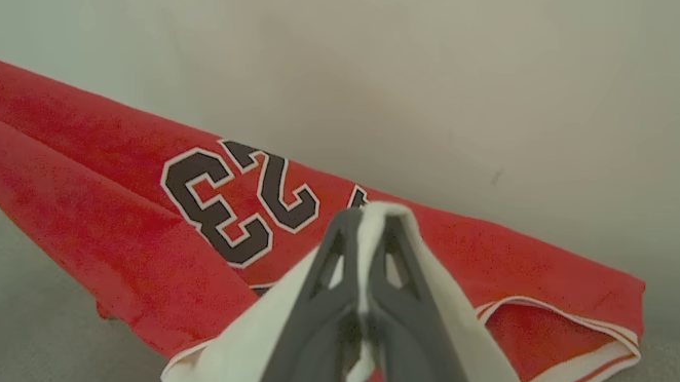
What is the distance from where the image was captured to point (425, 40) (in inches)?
12.53

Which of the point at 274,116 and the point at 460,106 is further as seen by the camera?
the point at 274,116

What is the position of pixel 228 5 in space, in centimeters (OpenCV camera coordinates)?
(-8.5, -14.2, 38.7)

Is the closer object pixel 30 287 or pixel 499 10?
pixel 499 10

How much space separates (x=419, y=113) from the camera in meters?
0.363

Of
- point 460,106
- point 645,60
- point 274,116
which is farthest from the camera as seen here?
point 274,116

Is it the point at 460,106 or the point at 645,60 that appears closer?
the point at 645,60

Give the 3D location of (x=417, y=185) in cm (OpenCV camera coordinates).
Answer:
(6.5, -0.4, 41.7)

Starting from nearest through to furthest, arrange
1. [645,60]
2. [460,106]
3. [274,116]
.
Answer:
[645,60]
[460,106]
[274,116]

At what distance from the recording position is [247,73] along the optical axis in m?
0.430

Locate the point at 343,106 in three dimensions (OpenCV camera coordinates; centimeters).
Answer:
(0.3, -6.7, 39.7)

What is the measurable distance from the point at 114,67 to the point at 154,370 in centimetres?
32.4

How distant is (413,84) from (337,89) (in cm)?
6.8

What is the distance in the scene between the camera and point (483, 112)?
0.333 m

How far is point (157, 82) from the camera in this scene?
507 millimetres

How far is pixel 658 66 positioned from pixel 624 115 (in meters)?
0.037

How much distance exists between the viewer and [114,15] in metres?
0.469

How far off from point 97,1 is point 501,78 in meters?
0.376

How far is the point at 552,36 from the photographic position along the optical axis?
0.896ft

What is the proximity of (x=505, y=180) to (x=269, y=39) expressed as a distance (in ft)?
0.686

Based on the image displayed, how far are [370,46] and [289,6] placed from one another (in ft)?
0.218

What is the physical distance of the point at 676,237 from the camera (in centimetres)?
32.1

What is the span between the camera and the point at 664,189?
0.302m
